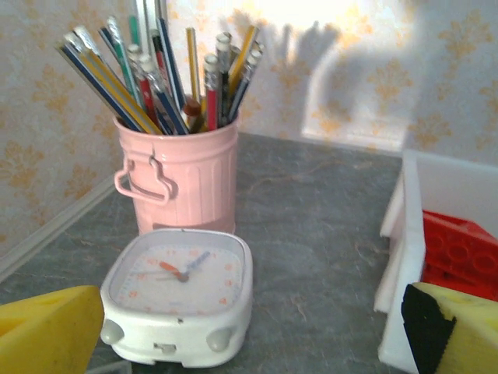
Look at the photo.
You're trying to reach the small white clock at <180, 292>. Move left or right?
Should be left.
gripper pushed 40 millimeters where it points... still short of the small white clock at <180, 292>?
Yes
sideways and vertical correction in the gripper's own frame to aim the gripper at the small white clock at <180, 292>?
Go 43 millimeters to the left and 70 millimeters down.
